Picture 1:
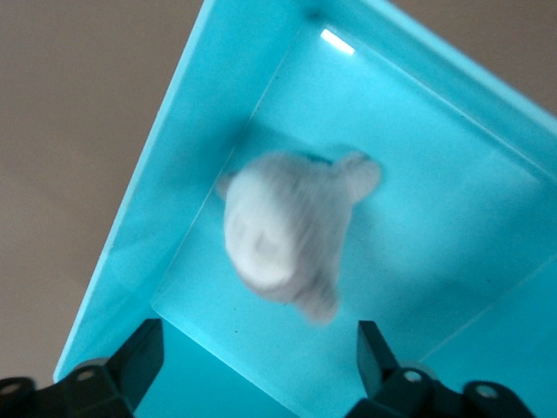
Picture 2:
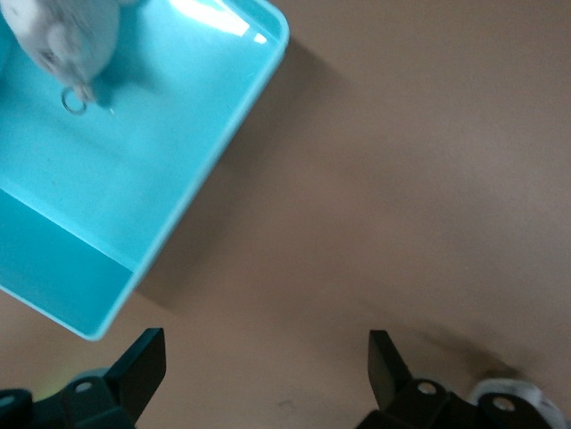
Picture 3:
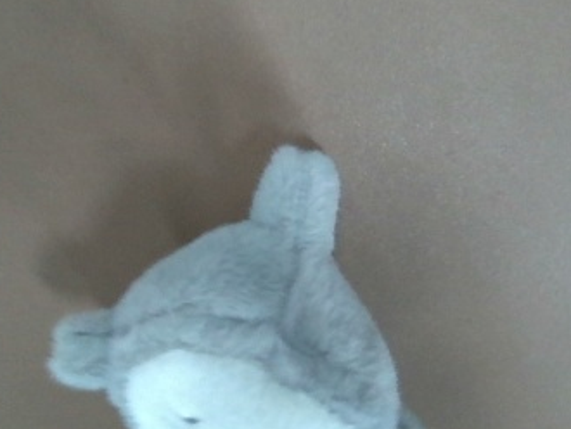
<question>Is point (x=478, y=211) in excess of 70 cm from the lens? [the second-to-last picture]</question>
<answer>no</answer>
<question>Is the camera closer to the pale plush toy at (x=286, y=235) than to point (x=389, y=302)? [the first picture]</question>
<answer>yes</answer>
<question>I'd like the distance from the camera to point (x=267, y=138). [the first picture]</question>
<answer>The scene depth at point (x=267, y=138) is 24.5 cm.</answer>
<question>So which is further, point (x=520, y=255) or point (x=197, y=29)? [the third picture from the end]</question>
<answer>Of point (x=520, y=255) and point (x=197, y=29), the one sitting further away is point (x=520, y=255).</answer>
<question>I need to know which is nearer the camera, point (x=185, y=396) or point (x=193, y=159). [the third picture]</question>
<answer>In the depth comparison of point (x=185, y=396) and point (x=193, y=159), the closer one is point (x=185, y=396).</answer>
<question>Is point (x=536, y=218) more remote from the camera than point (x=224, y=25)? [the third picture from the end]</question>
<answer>yes</answer>
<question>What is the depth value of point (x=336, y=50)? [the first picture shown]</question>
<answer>As far as I can tell, point (x=336, y=50) is 21.3 cm from the camera.</answer>
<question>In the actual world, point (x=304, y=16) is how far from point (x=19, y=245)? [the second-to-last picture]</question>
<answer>distance from point (x=304, y=16) to point (x=19, y=245) is roughly 35.5 cm</answer>
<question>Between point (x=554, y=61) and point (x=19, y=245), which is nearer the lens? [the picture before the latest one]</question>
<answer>Between point (x=19, y=245) and point (x=554, y=61), the one that comes first in depth is point (x=554, y=61).</answer>
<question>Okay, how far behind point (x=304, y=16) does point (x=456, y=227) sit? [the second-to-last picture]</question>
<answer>Depth-wise, point (x=456, y=227) exceeds point (x=304, y=16) by 5.9 cm.</answer>
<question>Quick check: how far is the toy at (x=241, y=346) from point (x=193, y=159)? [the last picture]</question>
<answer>Straight-line distance, the toy at (x=241, y=346) to point (x=193, y=159): 7.5 cm.</answer>
